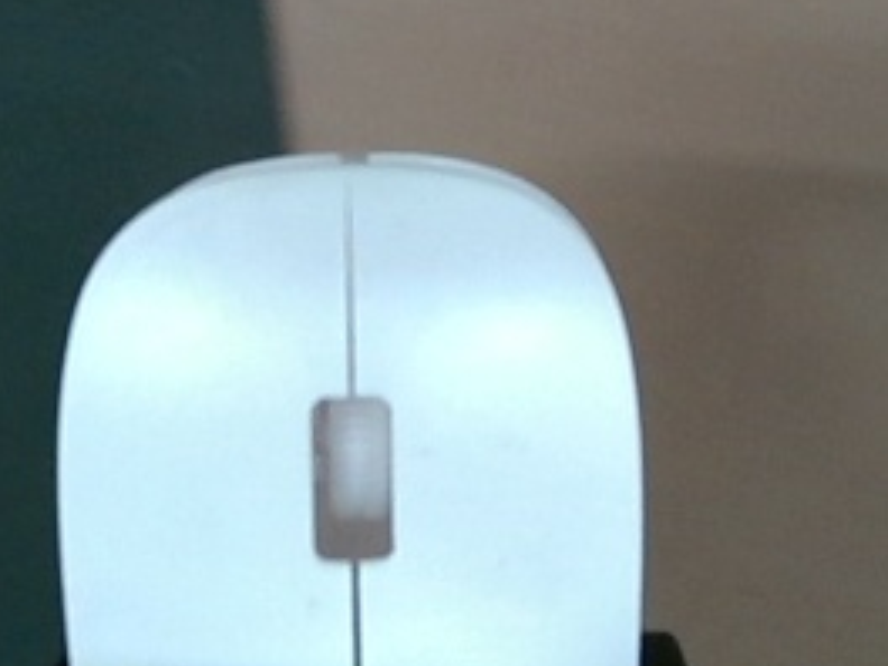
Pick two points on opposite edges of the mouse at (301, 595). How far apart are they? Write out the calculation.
Actual size ≈ 5.7 cm
Edges: (62, 595), (640, 595)
Apparent size = 640 - 62 = 578 px
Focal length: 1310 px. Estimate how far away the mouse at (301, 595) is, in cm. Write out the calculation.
Distance from the camera = focal length × actual size / apparent size = 1310 × 5.7 / 578 = 12.9 cm
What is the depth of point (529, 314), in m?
0.130
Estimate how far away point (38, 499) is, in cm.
24.5
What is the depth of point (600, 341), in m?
0.129
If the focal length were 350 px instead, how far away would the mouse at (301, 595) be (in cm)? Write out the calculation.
Distance from the camera = focal length × actual size / apparent size = 350 × 5.7 / 578 = 3.5 cm
